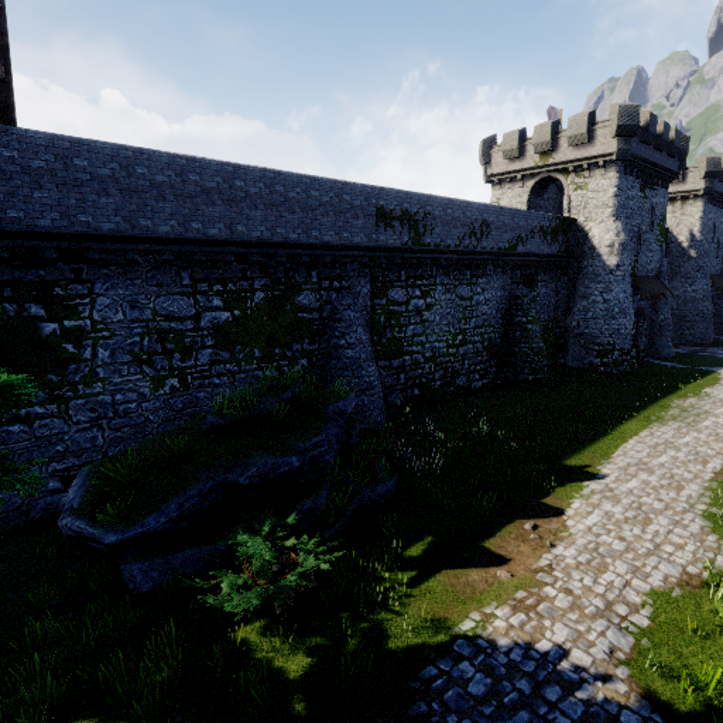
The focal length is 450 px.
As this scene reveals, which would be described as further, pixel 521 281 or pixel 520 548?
pixel 521 281

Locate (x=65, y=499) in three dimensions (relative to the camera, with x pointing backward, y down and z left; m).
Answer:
(-14.01, 3.94, 8.62)

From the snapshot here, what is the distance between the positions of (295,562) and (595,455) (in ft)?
39.8

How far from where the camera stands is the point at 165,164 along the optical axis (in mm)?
13542

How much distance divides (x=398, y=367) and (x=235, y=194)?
35.8ft

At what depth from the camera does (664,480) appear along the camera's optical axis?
14058mm

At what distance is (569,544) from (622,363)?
2240 cm

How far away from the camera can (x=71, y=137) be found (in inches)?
473

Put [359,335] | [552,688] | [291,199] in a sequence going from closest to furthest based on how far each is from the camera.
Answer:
1. [552,688]
2. [291,199]
3. [359,335]

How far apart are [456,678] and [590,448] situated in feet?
39.1

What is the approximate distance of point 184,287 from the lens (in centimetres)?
1501

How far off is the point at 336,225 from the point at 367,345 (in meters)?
5.09

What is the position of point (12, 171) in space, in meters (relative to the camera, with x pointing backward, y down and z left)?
(-11.43, -4.84, 8.78)

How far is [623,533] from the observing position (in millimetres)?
11437

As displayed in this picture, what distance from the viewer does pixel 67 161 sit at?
12067 millimetres

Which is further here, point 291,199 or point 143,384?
point 291,199

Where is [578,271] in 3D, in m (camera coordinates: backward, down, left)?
(-30.57, -6.38, -15.22)

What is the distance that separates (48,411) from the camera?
13327 millimetres

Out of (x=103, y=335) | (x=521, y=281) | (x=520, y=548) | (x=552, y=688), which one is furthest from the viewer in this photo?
(x=521, y=281)

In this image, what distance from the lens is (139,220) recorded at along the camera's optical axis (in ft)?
43.9

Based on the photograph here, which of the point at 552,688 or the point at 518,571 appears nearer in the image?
the point at 552,688

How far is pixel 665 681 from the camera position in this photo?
25.1ft

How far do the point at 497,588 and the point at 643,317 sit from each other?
31.2 meters
